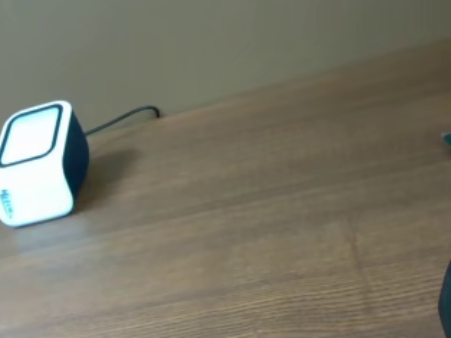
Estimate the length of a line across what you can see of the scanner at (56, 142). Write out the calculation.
Actual size ≈ 10.7 cm
Endpoints: (22, 110), (87, 171)
Size in pixels = √((87 − 22)² + (171 − 110)²) = 89 px
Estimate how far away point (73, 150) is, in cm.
52.3
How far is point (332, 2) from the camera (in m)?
0.589
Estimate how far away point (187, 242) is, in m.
0.399
